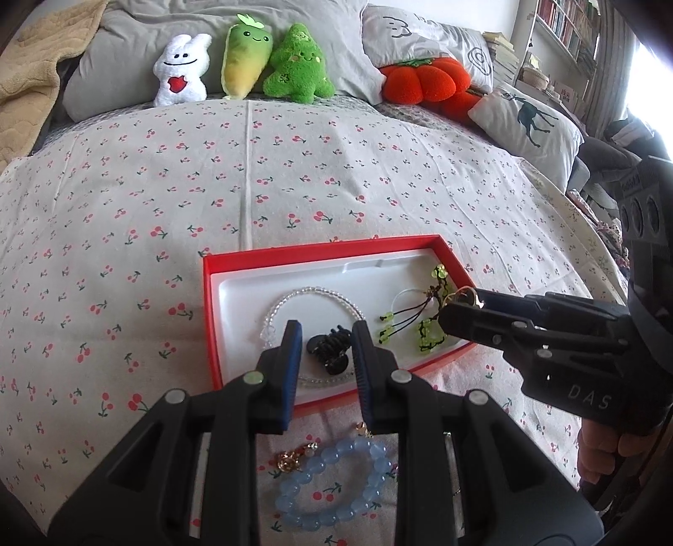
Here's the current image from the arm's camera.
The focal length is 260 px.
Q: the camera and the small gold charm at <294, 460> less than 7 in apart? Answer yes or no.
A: Yes.
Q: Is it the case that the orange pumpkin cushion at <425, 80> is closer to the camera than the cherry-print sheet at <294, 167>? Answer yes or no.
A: No.
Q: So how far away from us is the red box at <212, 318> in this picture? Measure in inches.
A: 5 in.
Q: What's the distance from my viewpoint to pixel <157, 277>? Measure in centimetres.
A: 18 cm.
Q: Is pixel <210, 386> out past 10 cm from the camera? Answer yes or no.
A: Yes.
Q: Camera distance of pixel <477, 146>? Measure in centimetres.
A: 45 cm.
